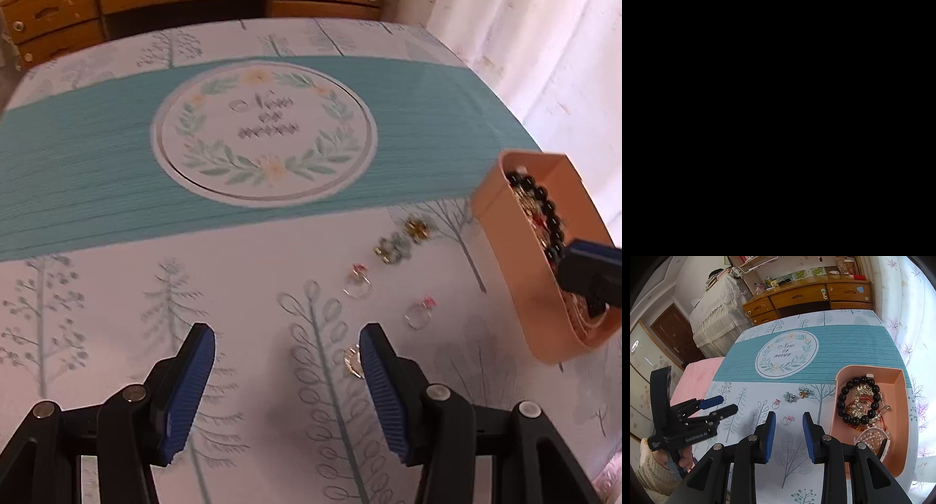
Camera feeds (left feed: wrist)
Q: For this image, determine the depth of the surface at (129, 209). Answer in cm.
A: Estimated at 21.5 centimetres.
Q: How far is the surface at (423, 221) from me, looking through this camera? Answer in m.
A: It's about 0.243 metres away.
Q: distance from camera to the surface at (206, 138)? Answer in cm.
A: 25.7 centimetres, roughly.
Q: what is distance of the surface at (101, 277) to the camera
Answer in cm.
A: Estimated at 18.7 centimetres.
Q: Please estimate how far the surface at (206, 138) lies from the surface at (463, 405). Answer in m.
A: Approximately 0.264 metres.
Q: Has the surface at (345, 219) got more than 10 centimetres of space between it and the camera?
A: Yes.
